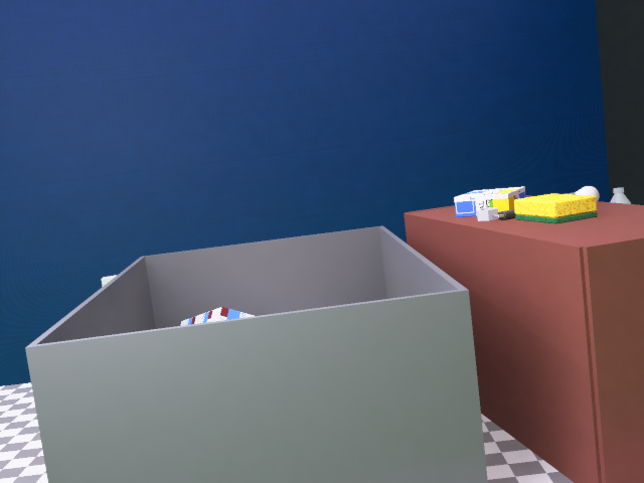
(1) Can you tell me which is farther away, the box at pixel 487,200 or the point at 242,456?
Solution: The box at pixel 487,200
(2) Can you tell me which is farther away, the point at 171,350 or the sponge at pixel 555,208?
Solution: The sponge at pixel 555,208
(3) Can you tell me which is farther away, the point at 489,419 or the point at 335,432?
Solution: The point at 489,419
(4) Can you tell me which is farther away, the point at 298,355 or the point at 529,210?
Solution: The point at 529,210
(5) Give me the depth of the point at 589,371. Answer in m. Roughly is fine.
Solution: Around 0.74 m
(6) Find the real distance, not the image one, between the box at pixel 487,200 and the point at 298,355. Answer in m. Roughly is fine.
Solution: Around 0.44 m
